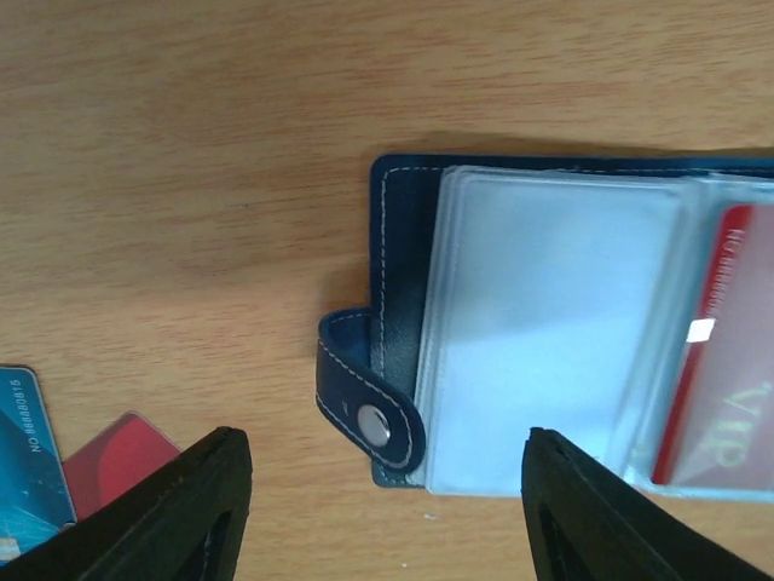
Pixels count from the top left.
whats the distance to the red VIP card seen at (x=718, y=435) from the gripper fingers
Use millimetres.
103

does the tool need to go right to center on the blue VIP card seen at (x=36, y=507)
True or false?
false

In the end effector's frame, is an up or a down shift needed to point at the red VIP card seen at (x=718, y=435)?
down

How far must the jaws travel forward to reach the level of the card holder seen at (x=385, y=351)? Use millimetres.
39

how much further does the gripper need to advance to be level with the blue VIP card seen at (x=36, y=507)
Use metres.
0.039

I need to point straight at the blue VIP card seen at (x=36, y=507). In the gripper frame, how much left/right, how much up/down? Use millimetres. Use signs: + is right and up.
(-121, -67)

